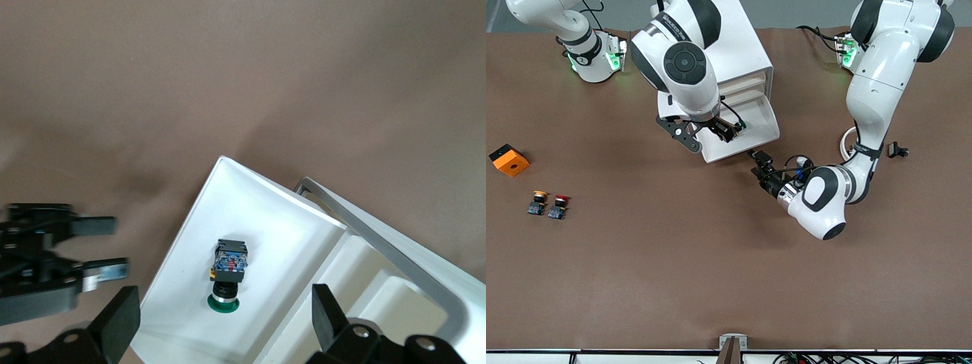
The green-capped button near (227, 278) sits 17.2 cm from the gripper's fingertips.
